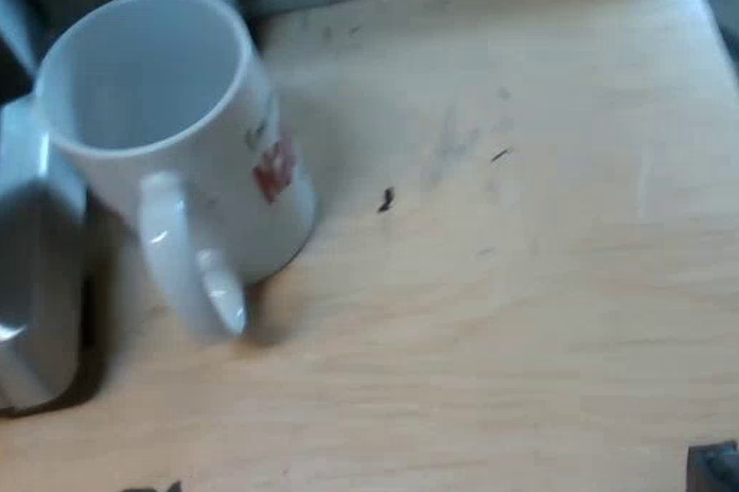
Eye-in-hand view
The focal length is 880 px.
What width must the gripper clear to close on the white mug at [172, 143]?
Answer:
Around 74 mm, I'd say.
